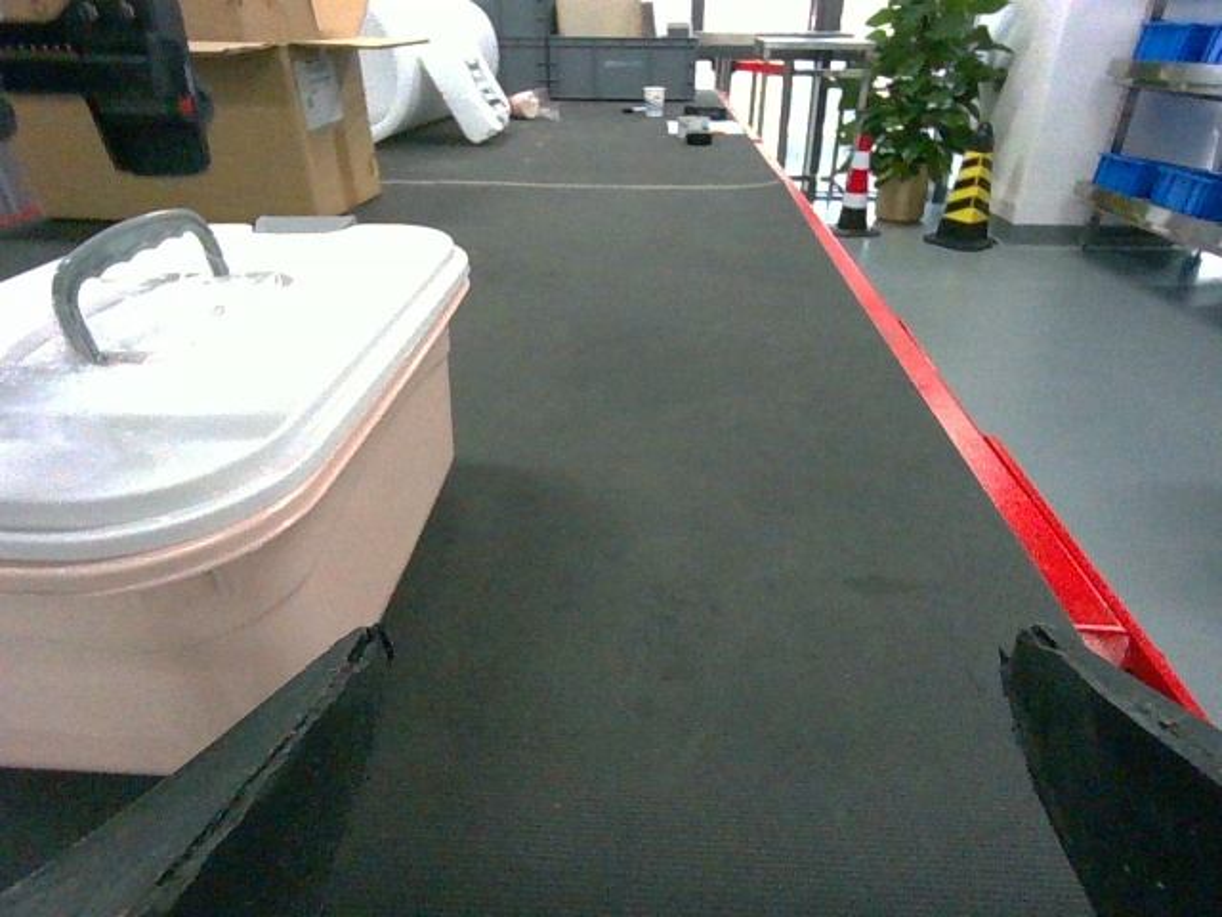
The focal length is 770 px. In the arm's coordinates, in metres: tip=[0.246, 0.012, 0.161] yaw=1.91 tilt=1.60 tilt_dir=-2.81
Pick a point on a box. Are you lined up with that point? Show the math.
Box: at (210, 575)
Where the gripper would land, going straight down: below the picture
Error right in the picture ~ -0.146 m
Error up in the picture ~ 0.126 m
Picture right, in the arm's axes = (cos(yaw), sin(yaw)) = (cos(1.91), sin(1.91)) = (-0.333, 0.943)
Picture up, in the arm's axes = (-sin(yaw), cos(yaw)) = (-0.943, -0.333)
Move = error right * picture right + error up * picture up = -0.146 * (-0.333, 0.943) + 0.126 * (-0.943, -0.333) = (-0.070, -0.180) m
Target = tip + move = (0.246, 0.012) + (-0.070, -0.180) = (0.176, -0.168) m
Distance to move = sqrt((-0.070)**2 + (-0.180)**2) = 0.193 m
Lined up (within 0.02 m)? 0.193 >= 0.02, so no
